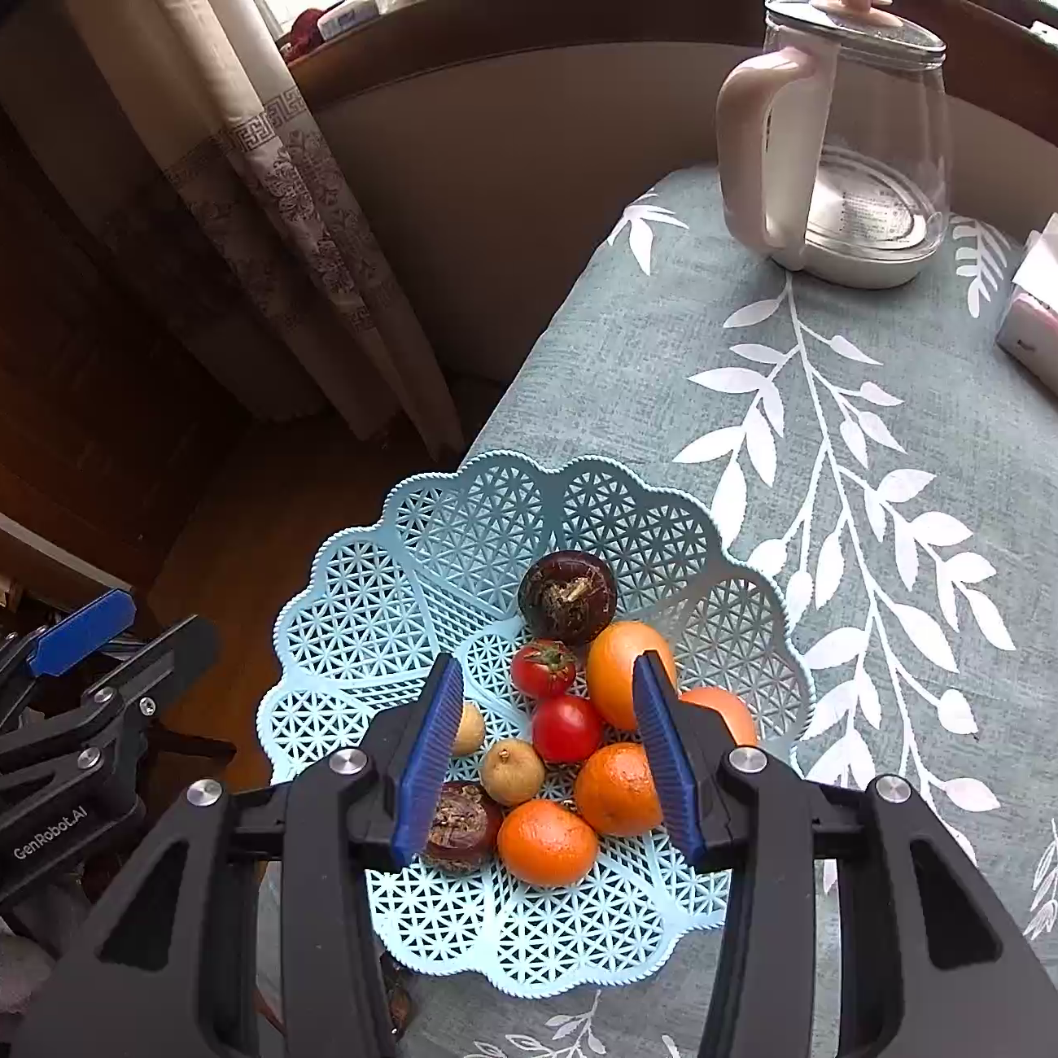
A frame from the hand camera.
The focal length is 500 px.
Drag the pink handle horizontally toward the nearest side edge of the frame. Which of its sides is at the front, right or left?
right
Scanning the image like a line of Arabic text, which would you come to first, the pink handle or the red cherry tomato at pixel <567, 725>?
the pink handle
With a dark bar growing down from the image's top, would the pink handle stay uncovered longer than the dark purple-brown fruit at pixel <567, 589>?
no
